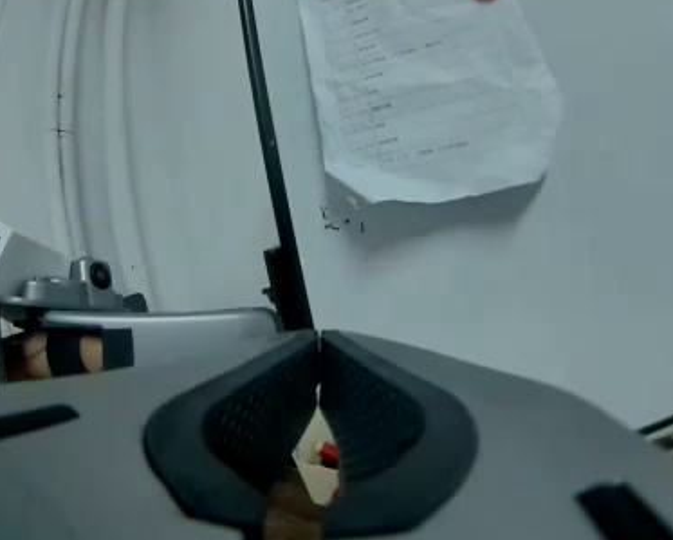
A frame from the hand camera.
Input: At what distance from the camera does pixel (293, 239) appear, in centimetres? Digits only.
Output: 29.8
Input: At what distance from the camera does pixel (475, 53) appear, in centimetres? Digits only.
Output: 17.9
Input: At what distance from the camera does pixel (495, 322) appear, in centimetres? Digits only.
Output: 26.0
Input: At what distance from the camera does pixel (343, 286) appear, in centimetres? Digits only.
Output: 29.7
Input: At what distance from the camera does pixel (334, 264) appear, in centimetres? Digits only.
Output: 29.2
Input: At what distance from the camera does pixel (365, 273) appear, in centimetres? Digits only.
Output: 28.4
